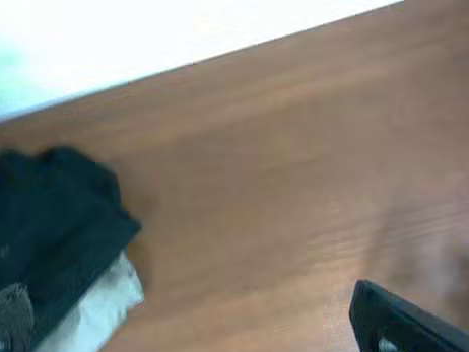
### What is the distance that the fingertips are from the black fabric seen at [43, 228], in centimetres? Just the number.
43.1

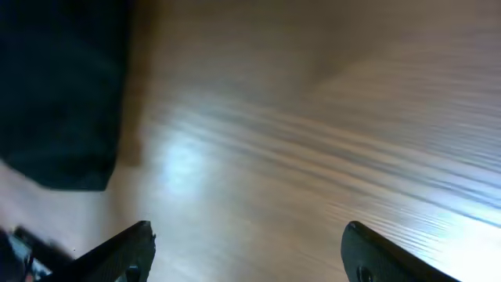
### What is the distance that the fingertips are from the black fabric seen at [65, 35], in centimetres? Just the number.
20.7

